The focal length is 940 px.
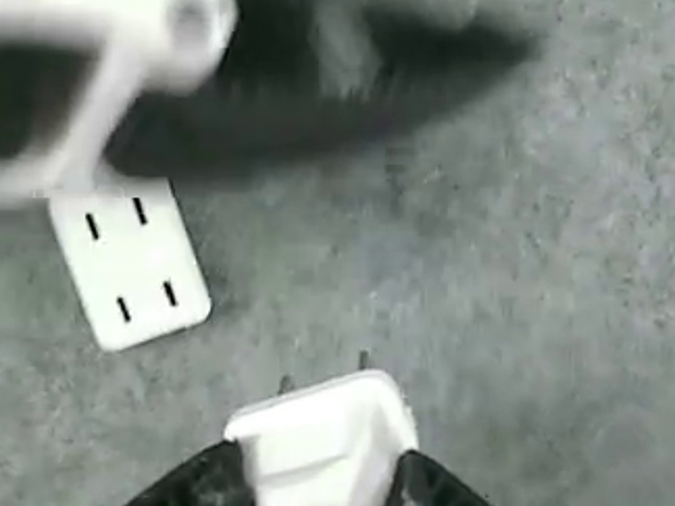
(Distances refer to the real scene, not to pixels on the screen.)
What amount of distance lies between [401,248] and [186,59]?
7.05 inches

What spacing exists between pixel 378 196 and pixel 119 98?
0.172 meters

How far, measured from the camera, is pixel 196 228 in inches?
10.45

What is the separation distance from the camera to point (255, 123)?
0.124 meters

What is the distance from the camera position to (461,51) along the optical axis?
15.1 cm

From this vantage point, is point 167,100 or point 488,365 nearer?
point 167,100

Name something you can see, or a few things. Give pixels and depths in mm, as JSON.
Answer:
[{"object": "outlet socket", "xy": [128, 267], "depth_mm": 249}, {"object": "white two-prong plug", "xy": [315, 444], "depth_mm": 129}]

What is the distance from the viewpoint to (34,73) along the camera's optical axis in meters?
0.104

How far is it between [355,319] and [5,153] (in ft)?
0.571

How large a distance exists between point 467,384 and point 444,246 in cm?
4.4

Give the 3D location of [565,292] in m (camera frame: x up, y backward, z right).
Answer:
(-0.012, -0.296, 0.071)

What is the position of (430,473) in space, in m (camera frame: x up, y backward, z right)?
(-0.030, -0.125, 0.012)

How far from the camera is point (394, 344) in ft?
0.929

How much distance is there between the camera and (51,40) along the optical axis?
3.92 inches

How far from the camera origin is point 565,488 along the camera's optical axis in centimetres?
30.3

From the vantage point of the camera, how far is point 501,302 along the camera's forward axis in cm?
29.1

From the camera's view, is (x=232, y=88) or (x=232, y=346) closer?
(x=232, y=88)

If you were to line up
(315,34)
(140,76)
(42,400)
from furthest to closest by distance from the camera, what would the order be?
(42,400) → (315,34) → (140,76)
